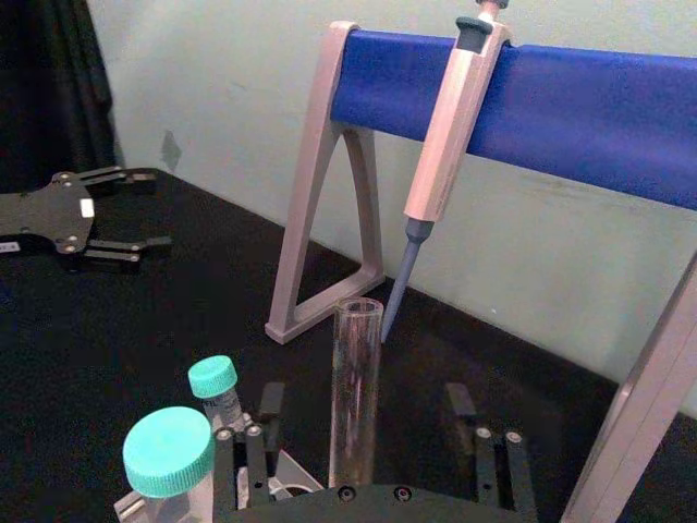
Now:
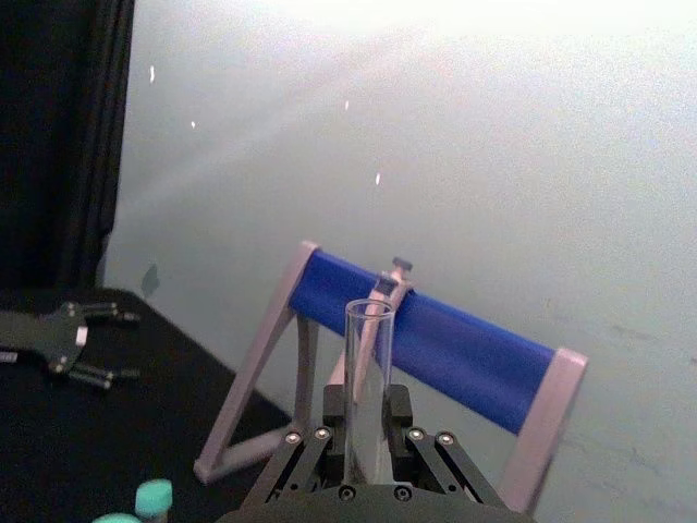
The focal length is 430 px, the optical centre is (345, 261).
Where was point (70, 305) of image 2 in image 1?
[63, 176]
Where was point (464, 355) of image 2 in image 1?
[611, 119]
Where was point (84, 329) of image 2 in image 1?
[88, 201]
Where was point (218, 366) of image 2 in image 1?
[265, 223]
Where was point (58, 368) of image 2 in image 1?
[68, 250]
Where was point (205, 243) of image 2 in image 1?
[213, 85]
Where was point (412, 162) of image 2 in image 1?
out of view
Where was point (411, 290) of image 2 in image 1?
[507, 41]
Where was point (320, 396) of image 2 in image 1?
[388, 232]
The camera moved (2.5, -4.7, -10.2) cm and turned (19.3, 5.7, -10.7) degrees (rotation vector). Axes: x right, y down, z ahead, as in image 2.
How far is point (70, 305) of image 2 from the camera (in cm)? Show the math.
Match in image 1: (63, 176)
Lens distortion: small
Corrected for the turn = (63, 176) rotated by (-19.3, -5.7, 10.7) degrees = (16, 263)
Shift in x = 16 − 70 = -54 px
Pixels from centre = 16 − 345 = -329 px
Depth = (focal length × move right − pixels from centre × move ahead) / shift = (430 × 2.5 − (-329) × (-10.2)) / (-54) = (1075 − 3355.8) / (-54) = -2280.8 / (-54) = 42.2 cm
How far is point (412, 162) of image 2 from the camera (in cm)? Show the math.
Match in image 1: out of view, so can't triangulate
Depth ≈ 51.2 cm
